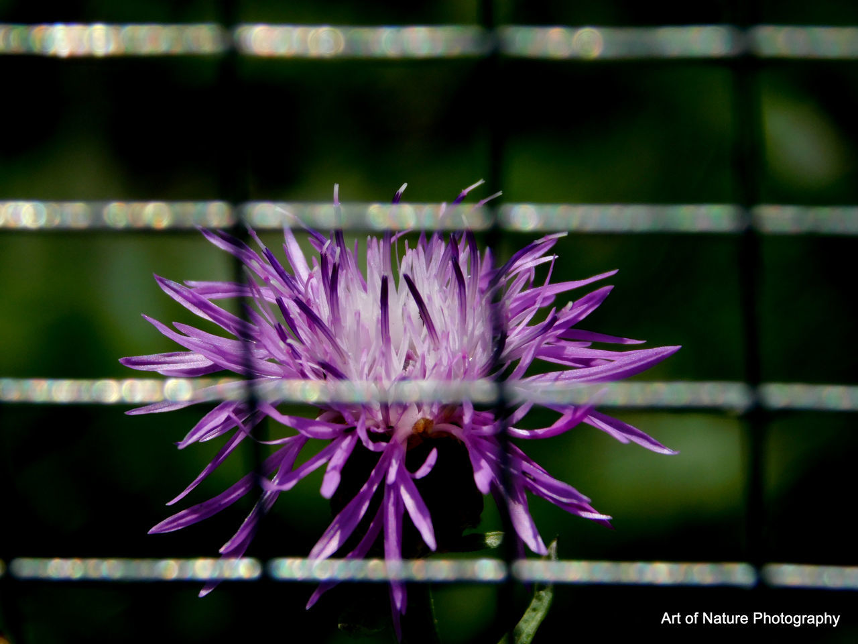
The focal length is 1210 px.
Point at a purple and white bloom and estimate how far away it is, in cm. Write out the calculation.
Position in the image: (387, 351)
Edges: (121, 359), (674, 351)
Apparent size = √((674 − 121)² + (359 − 351)²) = 553 px
Actual size ≈ 4.1 cm
Distance from the camera = focal length × actual size ÷ apparent size = 1210 × 4.1 ÷ 553 = 9.0 cm
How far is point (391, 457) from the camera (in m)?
0.085
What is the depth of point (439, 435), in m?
0.088
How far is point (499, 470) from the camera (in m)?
0.085
